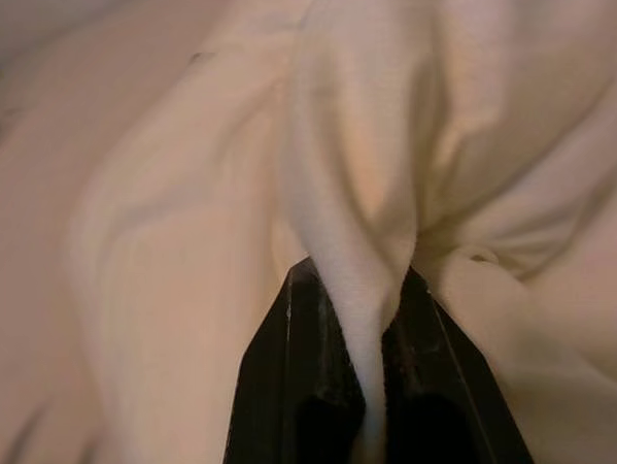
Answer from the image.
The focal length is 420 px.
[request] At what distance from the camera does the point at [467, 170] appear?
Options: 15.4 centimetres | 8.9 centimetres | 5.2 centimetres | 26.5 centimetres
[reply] 8.9 centimetres
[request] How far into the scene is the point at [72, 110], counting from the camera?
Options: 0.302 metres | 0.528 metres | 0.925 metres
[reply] 0.925 metres
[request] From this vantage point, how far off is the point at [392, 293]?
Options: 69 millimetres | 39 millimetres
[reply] 69 millimetres
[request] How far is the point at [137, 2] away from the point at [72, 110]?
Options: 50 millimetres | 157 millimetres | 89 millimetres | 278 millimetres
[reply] 278 millimetres
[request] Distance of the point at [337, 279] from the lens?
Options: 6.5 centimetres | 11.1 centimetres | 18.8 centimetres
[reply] 6.5 centimetres
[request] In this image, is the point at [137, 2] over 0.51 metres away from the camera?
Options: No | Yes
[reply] Yes
